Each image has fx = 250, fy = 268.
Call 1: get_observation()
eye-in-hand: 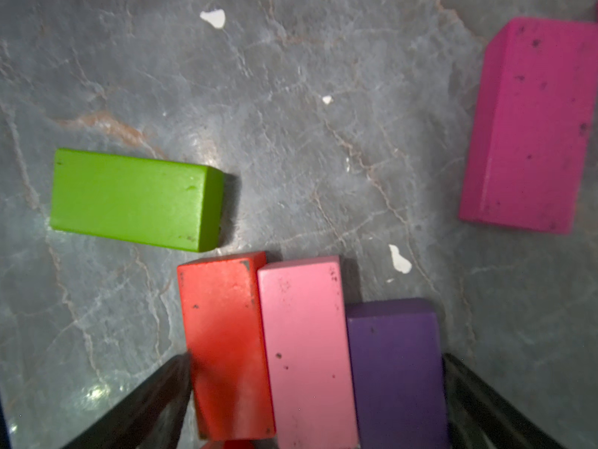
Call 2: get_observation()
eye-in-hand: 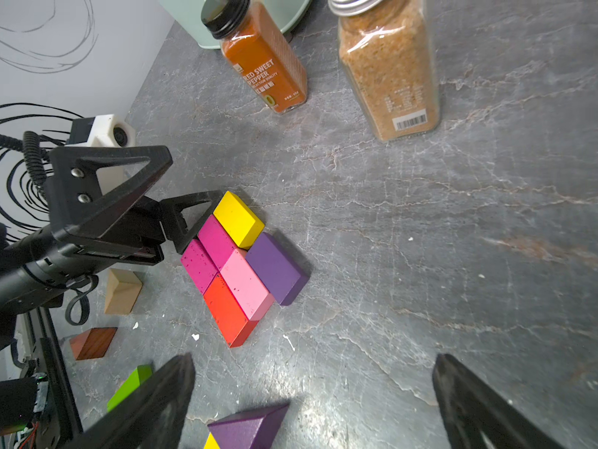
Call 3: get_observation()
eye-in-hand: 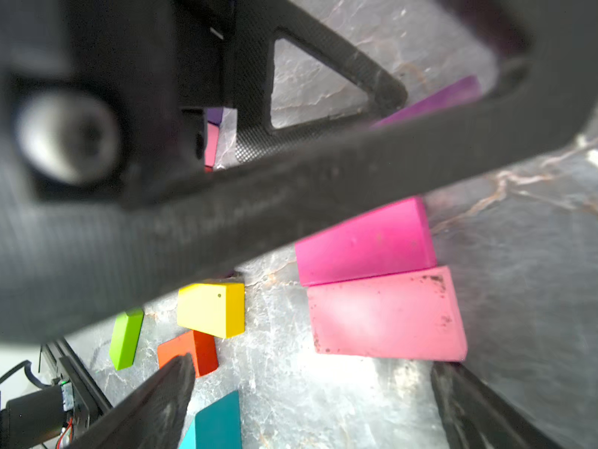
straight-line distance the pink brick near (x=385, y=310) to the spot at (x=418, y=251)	2.4 cm
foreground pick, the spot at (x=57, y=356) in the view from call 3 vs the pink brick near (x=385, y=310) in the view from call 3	the pink brick near (x=385, y=310) in the view from call 3
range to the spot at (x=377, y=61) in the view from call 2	14.1 cm
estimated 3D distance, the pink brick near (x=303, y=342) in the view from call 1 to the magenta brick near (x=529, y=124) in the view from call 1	9.7 cm
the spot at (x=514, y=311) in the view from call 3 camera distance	8.1 cm
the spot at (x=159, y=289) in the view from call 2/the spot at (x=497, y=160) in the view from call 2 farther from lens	the spot at (x=159, y=289) in the view from call 2
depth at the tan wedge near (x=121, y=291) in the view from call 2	32.8 cm
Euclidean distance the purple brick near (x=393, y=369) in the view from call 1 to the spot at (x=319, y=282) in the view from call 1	3.7 cm
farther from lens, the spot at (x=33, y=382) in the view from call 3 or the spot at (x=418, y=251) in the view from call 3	the spot at (x=33, y=382) in the view from call 3
